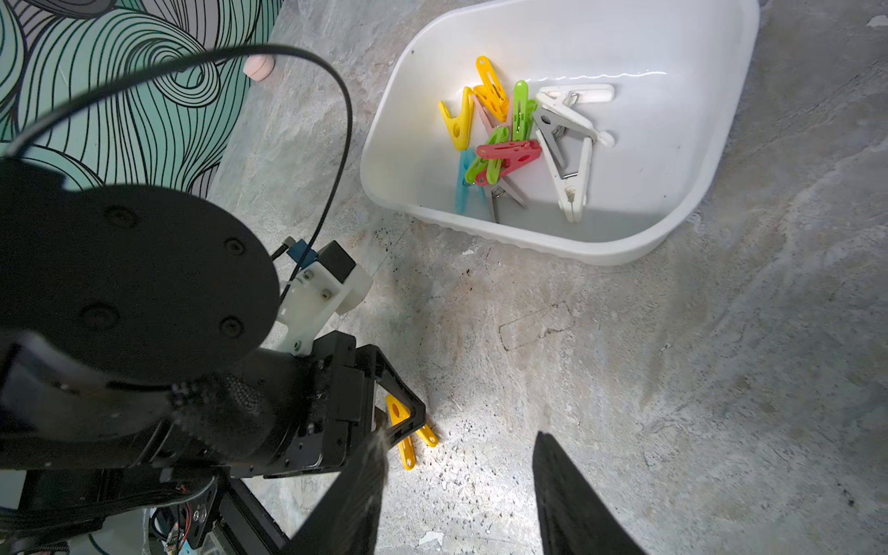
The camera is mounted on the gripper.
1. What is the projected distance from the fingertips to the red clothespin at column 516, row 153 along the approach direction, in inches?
7.9
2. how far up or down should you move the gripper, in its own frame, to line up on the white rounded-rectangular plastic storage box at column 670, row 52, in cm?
up 11.8
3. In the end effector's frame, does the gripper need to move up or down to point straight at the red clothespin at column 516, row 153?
up
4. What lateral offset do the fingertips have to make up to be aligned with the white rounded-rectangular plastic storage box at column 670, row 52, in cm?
right 14.4
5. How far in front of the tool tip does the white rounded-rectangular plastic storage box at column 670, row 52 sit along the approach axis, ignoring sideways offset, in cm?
18.5
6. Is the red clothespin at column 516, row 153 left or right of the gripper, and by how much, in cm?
right 5.0
